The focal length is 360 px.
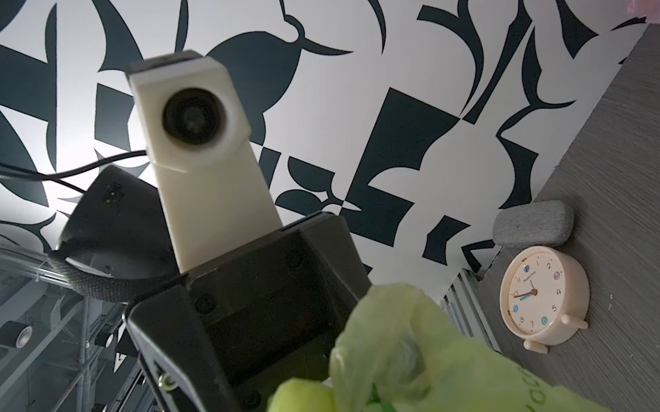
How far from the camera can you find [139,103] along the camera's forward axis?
0.397 feet

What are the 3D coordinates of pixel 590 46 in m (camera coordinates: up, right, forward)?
(0.233, 0.412, 0.541)

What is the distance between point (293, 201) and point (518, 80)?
0.43m

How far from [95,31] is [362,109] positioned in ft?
1.36

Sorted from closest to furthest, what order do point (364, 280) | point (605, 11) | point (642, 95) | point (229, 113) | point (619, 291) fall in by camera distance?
point (229, 113), point (364, 280), point (619, 291), point (642, 95), point (605, 11)

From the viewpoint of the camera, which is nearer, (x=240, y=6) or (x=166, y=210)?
(x=166, y=210)

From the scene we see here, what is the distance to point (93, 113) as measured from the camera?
1.992 ft

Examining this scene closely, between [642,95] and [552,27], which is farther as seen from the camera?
[552,27]

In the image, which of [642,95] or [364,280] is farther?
[642,95]

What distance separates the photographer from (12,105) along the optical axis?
60.7cm

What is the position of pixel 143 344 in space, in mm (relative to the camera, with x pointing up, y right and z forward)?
(-49, -70, 137)

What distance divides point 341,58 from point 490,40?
0.23 m

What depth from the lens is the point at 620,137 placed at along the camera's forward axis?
45.0 cm

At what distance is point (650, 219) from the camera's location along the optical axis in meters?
0.38

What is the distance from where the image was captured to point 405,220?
68.0cm

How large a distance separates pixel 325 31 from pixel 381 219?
320 mm

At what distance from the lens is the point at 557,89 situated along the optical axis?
570mm

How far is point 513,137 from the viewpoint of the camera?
0.61 metres

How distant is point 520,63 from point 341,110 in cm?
29.7

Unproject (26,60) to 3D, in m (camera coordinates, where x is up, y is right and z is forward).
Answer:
(0.208, -0.460, 0.577)

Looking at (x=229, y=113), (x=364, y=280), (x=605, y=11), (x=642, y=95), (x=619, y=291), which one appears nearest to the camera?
(x=229, y=113)

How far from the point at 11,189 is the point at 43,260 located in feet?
0.46

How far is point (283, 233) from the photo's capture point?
0.17 metres
